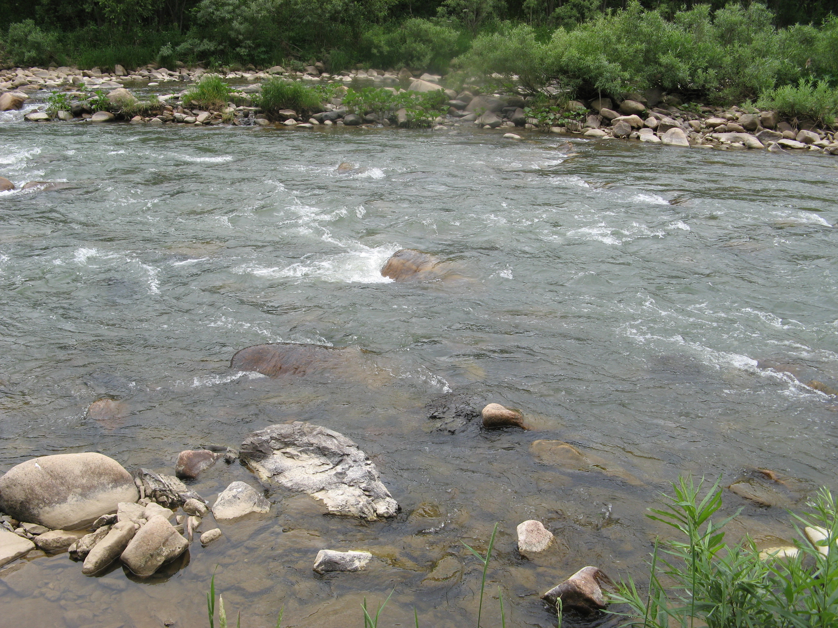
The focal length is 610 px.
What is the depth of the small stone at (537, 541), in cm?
362.9
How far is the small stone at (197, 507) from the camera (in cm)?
385.5
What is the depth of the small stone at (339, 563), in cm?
343.6
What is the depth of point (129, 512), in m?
3.713
